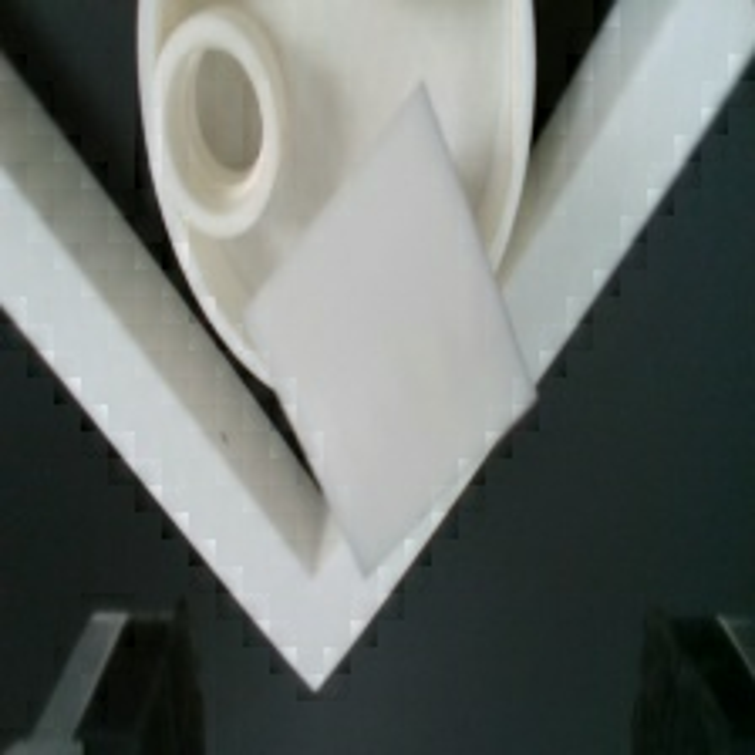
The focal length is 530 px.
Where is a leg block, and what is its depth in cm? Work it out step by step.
Location: (392, 325)
Endpoints: (273, 382), (493, 290)
Span in pixels = √((493 - 273)² + (382 - 290)²) = 238 px
Real span ≈ 3.7 cm
Distance from the camera = focal length · real span / span in pixels = 530 · 3.7 / 238 = 8.2 cm
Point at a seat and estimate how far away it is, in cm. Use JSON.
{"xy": [311, 136], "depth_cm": 16.1}
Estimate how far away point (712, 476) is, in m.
0.20
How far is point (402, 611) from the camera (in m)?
0.21
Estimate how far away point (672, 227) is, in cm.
18.0
